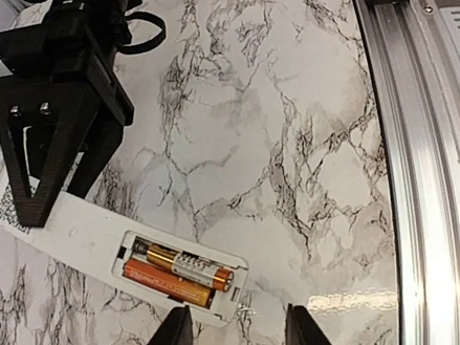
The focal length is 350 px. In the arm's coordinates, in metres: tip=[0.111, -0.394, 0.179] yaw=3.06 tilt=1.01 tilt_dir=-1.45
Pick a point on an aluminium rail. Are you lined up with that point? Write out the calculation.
Aluminium rail: at (417, 142)
Where the gripper would land if lowered straight down: (312, 327)
Offset right in the picture ≈ 0.104 m
Offset up in the picture ≈ 0.132 m
Picture right, in the arm's axes = (cos(yaw), sin(yaw)) = (cos(3.06), sin(3.06)) = (-0.997, 0.082)
Picture up, in the arm's axes = (-sin(yaw), cos(yaw)) = (-0.082, -0.997)
Move = offset right × picture right + offset up × picture up = 0.104 × (-0.997, 0.082) + 0.132 × (-0.082, -0.997) = (-0.115, -0.123) m
Target = tip + move = (0.111, -0.394) + (-0.115, -0.123) = (-0.004, -0.517) m
Distance to move = √((-0.115)² + (-0.123)²) = 0.168 m
Lined up (within 0.02 m)? 0.168 ≥ 0.02, so no
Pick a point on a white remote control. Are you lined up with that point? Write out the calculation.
White remote control: at (77, 225)
Where the gripper would land if lowered straight down: (312, 327)
Offset right in the picture ≈ -0.093 m
Offset up in the picture ≈ 0.046 m
Picture right, in the arm's axes = (cos(yaw), sin(yaw)) = (cos(3.06), sin(3.06)) = (-0.997, 0.082)
Picture up, in the arm's axes = (-sin(yaw), cos(yaw)) = (-0.082, -0.997)
Move = offset right × picture right + offset up × picture up = -0.093 × (-0.997, 0.082) + 0.046 × (-0.082, -0.997) = (0.089, -0.053) m
Target = tip + move = (0.111, -0.394) + (0.089, -0.053) = (0.200, -0.447) m
Distance to move = √(0.089² + (-0.053)²) = 0.104 m
Lined up (within 0.02 m)? 0.104 ≥ 0.02, so no
